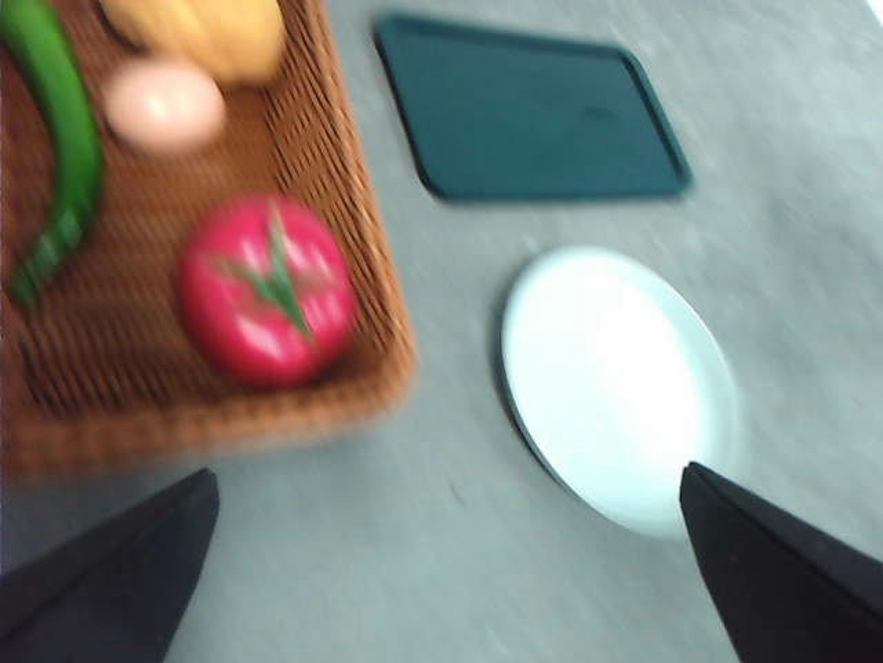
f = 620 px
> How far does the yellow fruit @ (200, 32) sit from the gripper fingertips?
0.312 m.
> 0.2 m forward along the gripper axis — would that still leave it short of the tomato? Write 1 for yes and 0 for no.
0
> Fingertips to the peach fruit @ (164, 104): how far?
0.287 m.
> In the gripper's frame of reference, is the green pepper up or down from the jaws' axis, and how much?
0.046 m up.
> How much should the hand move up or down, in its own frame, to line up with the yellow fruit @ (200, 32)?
0.103 m up.
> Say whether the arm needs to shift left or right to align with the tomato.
Left.
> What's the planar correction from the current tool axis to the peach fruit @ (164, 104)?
0.148 m left; 0.067 m up.
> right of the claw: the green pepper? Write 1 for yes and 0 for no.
0
